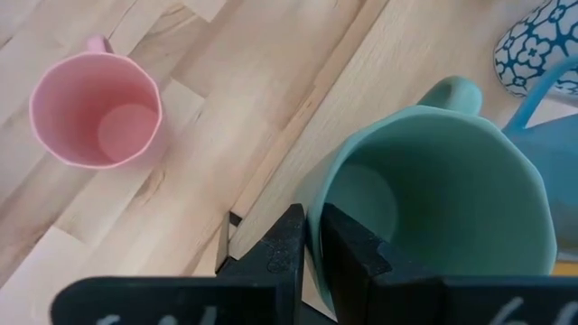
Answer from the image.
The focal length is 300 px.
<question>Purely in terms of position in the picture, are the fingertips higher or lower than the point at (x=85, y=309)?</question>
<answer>The fingertips are higher in the picture.</answer>
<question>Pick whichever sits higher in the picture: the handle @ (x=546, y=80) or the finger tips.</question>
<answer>In the picture, the handle @ (x=546, y=80) appears higher than the finger tips.</answer>
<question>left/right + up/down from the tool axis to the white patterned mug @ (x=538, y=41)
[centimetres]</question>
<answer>The planar move that aligns the end effector with the white patterned mug @ (x=538, y=41) is 16.6 centimeters to the right and 6.3 centimeters up.</answer>
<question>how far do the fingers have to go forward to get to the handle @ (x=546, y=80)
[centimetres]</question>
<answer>Ignoring sideways offset, the handle @ (x=546, y=80) is ahead of the fingertips along the gripper's pointing direction by 10.0 centimeters.</answer>
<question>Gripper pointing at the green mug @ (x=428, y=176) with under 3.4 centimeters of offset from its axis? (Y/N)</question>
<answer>N</answer>
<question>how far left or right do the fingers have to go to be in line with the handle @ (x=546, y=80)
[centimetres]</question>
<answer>The left/right displacement of the handle @ (x=546, y=80) relative to the tool tip is 15.7 centimeters to the right.</answer>
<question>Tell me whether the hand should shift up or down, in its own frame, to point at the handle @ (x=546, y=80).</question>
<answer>For pointing at the handle @ (x=546, y=80), the required vertical shift in gripper coordinates is up.</answer>
